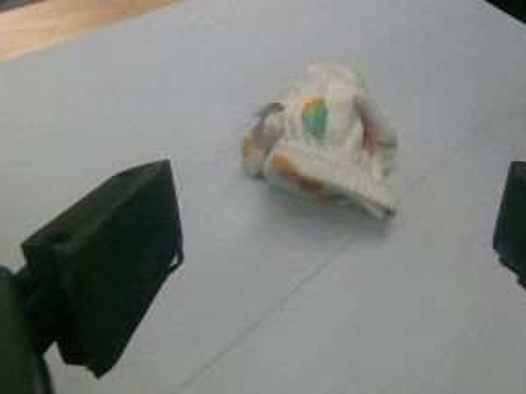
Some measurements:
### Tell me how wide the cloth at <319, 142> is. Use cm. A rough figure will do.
Roughly 10 cm.

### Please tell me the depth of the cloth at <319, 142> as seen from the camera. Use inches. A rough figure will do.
Somewhere near 10 in.

